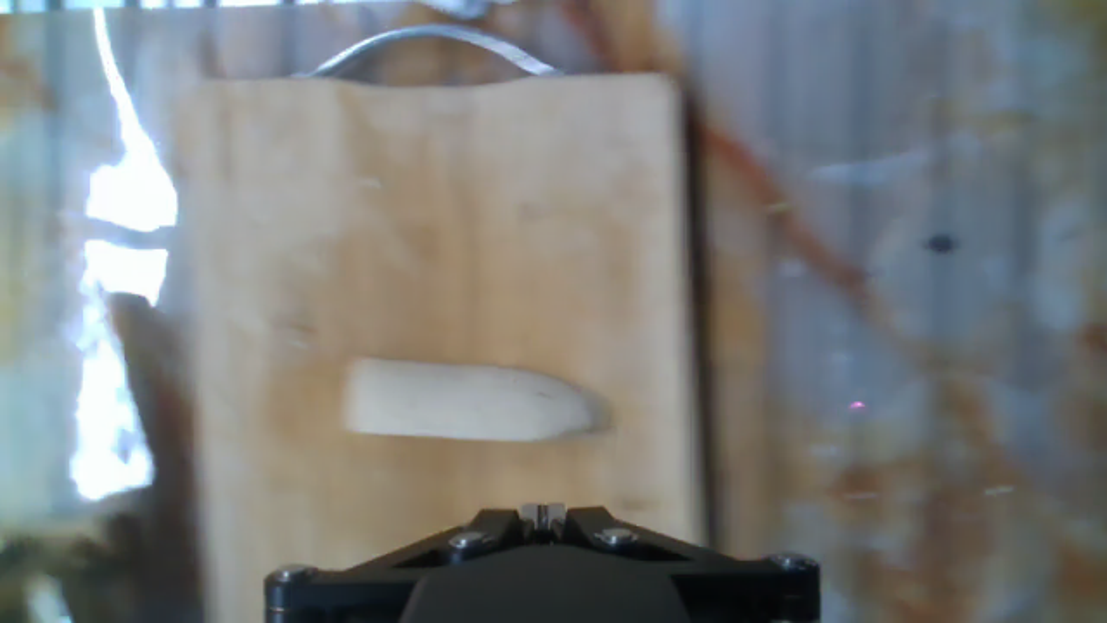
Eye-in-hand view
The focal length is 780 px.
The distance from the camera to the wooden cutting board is 14.5 inches.
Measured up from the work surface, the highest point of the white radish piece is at 1.4 inches.
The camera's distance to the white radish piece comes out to 14.1 inches.
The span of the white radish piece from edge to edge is 1.3 inches.
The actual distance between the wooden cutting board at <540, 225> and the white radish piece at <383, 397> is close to 4.2 inches.
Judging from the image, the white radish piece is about 4.6 inches long.
